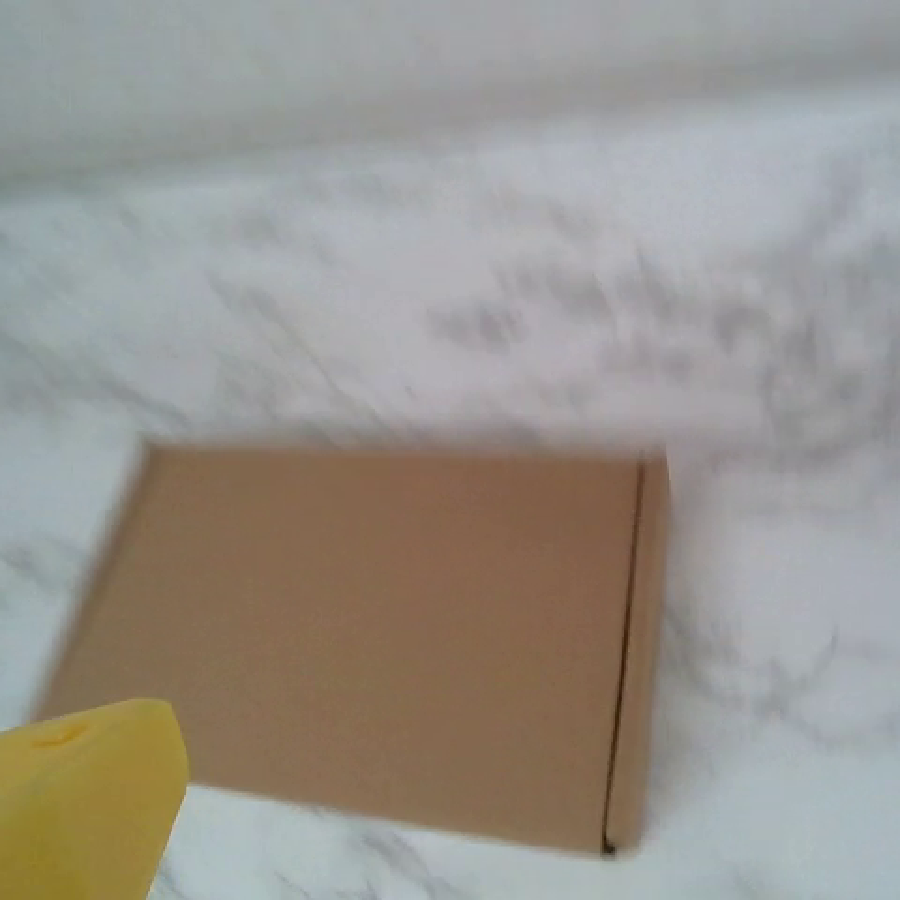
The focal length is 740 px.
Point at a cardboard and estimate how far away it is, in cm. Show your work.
Location: (396, 636)
Opposite edges: (336, 807), (367, 452)
Apparent size = √((367 - 336)² + (807 - 452)²) = 356 px
True size ≈ 15.9 cm
Distance from the camera = focal length · true size / apparent size = 740 · 15.9 / 356 = 33.1 cm
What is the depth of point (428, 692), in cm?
30.1
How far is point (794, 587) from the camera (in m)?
0.33
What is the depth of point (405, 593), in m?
0.33
